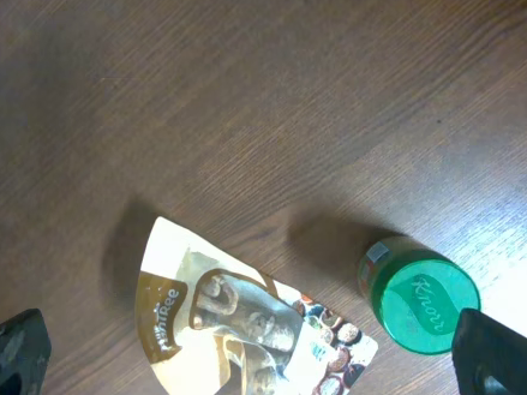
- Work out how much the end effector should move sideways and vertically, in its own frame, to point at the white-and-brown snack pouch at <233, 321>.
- 1.8 centimetres left / 15.6 centimetres down.
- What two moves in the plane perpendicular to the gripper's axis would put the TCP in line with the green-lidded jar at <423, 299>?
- 11.0 centimetres right / 10.1 centimetres down.
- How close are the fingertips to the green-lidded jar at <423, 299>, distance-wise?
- 19.8 centimetres.
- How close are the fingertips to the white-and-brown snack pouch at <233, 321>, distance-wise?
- 23.0 centimetres.
